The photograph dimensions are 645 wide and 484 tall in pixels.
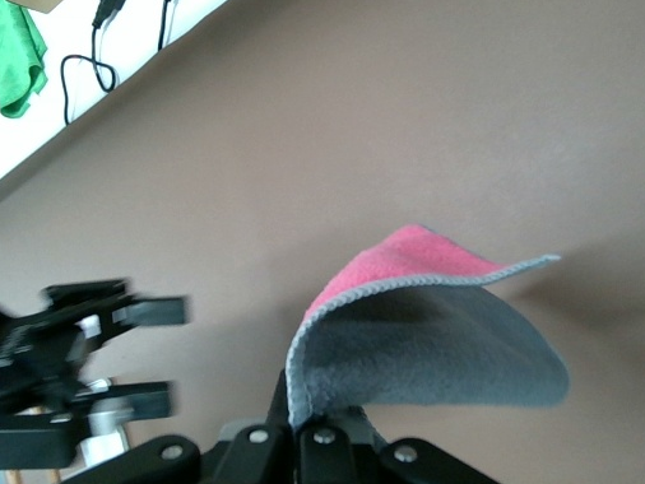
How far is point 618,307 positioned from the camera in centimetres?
39.9

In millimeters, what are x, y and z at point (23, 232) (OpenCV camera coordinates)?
(-565, -19, 946)

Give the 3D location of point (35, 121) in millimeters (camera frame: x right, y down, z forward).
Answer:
(-529, -222, 911)

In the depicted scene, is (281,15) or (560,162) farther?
(281,15)

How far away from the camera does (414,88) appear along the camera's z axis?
0.493 metres

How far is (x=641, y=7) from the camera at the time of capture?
1.245 ft

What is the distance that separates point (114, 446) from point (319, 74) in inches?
24.41

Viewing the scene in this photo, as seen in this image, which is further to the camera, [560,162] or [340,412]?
[560,162]

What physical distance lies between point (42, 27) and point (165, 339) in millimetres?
622

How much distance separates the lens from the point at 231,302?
0.647 m

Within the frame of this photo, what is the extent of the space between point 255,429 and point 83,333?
283 mm

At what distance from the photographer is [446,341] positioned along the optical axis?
176mm

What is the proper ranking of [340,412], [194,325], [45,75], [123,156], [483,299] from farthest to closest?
[45,75]
[123,156]
[194,325]
[483,299]
[340,412]

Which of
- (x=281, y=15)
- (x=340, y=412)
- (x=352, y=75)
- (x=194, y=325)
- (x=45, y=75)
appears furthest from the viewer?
(x=45, y=75)

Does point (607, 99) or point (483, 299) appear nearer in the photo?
point (483, 299)

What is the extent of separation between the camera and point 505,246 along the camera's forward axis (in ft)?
1.471

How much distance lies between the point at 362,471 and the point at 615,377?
0.377 metres

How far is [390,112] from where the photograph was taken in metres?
0.509

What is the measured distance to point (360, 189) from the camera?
533 mm

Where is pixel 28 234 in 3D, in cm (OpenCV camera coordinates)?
(-54.8, -1.4, 93.4)

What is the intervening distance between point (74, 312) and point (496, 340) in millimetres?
301

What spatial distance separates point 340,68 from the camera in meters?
0.542

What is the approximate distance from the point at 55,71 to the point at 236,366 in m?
0.626
